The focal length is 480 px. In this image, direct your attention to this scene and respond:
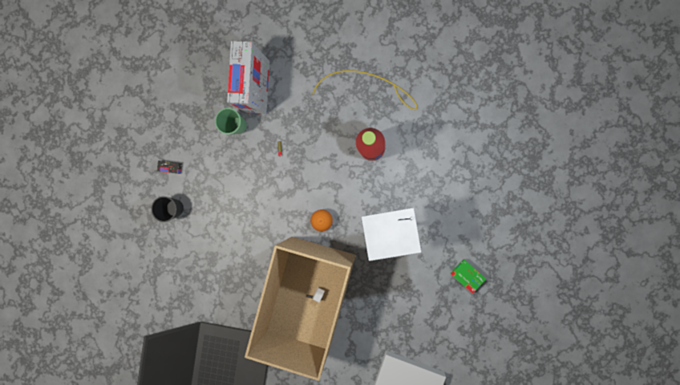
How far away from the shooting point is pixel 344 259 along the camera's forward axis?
1302 mm

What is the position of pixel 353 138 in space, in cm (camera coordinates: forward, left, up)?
(142.7, -3.9, 16.0)

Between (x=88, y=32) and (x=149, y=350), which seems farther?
(x=88, y=32)

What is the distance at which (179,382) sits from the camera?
4.665 feet

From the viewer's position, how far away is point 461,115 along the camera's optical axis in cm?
139.7

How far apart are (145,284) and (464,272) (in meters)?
0.965

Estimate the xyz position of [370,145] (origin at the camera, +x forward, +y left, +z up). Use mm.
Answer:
(1158, -72, 113)

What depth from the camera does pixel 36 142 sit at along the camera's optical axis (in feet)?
4.988

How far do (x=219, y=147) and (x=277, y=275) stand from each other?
43.0 cm

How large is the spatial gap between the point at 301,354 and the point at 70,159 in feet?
3.076

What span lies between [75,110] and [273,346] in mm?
951

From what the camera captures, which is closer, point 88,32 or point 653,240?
point 653,240

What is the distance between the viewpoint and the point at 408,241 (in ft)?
3.749

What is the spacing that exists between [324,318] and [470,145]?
26.21 inches

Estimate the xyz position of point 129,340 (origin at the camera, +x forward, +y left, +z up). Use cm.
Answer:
(150.0, 65.4, -46.0)

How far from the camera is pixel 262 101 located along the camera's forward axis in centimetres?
139.7

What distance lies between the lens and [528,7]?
137.6 centimetres

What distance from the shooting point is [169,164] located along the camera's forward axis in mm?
1455

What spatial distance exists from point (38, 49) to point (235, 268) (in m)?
0.926

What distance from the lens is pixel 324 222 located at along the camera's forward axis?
137.9 cm

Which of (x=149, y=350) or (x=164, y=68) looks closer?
(x=149, y=350)
